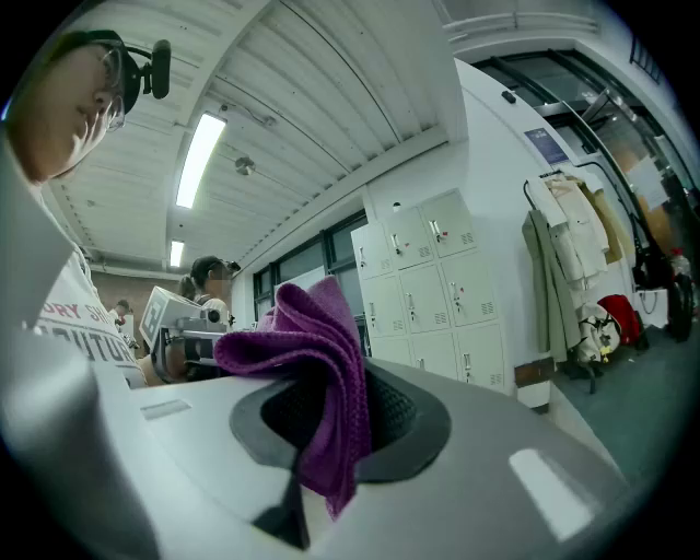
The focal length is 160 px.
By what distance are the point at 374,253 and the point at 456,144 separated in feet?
5.28

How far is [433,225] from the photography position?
3.459ft

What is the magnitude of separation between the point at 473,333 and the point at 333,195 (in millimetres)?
2270

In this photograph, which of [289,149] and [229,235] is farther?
[229,235]

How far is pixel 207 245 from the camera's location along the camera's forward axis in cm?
276.0

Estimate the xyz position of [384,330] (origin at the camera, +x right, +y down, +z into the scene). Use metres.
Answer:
(0.272, 0.400, 1.176)

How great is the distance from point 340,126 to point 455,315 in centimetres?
199.1

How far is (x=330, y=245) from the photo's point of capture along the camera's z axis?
279.3 centimetres

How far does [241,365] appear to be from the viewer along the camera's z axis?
73mm

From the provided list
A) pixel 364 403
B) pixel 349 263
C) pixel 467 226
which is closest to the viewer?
pixel 364 403

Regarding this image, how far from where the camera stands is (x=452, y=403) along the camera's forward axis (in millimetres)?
51

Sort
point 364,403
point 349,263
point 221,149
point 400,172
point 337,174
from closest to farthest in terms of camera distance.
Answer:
point 364,403
point 221,149
point 400,172
point 337,174
point 349,263

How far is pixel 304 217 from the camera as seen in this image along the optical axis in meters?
2.54

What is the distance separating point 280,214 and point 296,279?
4.191 ft

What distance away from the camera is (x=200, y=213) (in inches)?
77.30

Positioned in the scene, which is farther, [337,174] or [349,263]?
[349,263]

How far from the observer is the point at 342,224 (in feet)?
8.60

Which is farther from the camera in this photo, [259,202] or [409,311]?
[259,202]

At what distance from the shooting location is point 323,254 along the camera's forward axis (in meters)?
2.78

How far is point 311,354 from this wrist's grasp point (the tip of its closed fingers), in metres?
0.03

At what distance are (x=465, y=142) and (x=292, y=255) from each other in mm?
3355

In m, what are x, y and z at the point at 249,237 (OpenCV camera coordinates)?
(-1.956, -0.782, 2.991)

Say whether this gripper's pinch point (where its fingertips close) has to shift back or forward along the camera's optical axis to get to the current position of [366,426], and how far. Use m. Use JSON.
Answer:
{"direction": "back", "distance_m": 0.030}

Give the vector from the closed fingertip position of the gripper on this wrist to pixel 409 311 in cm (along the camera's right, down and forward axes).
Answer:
(43.4, 18.4, 98.4)

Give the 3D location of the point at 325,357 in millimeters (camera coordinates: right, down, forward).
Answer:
(-12, 44, 84)

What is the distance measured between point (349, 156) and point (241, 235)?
2.43 metres

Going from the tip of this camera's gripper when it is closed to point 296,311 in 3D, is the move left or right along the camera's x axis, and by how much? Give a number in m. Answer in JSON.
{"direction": "left", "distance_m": 0.023}
